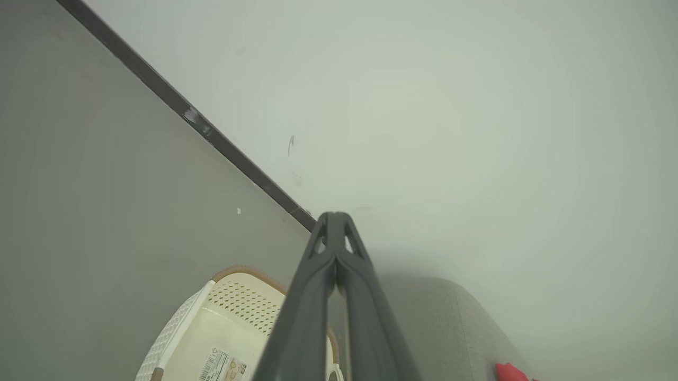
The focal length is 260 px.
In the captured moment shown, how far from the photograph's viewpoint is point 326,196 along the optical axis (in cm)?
70.4

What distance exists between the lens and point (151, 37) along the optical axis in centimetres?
52.2

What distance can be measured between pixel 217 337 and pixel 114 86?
1.787 feet

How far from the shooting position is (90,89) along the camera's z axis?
1.574 ft

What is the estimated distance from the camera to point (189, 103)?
23.67 inches

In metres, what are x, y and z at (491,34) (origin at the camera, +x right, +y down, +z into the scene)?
(0.258, -0.251, 0.421)

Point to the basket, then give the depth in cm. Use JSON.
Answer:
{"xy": [232, 318], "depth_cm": 47.4}

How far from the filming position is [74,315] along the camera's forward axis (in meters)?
0.33

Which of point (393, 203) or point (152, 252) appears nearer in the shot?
point (152, 252)

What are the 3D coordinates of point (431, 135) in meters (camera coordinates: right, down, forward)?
(0.200, -0.104, 0.548)

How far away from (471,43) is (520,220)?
447 mm

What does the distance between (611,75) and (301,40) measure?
54.8 cm

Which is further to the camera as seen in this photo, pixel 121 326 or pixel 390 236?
pixel 390 236

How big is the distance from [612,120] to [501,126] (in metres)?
0.19

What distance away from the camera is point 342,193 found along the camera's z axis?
68.7 cm

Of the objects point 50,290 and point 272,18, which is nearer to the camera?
point 50,290

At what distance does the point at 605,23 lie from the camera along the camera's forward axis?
14.84 inches

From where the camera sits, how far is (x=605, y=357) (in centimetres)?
94.5
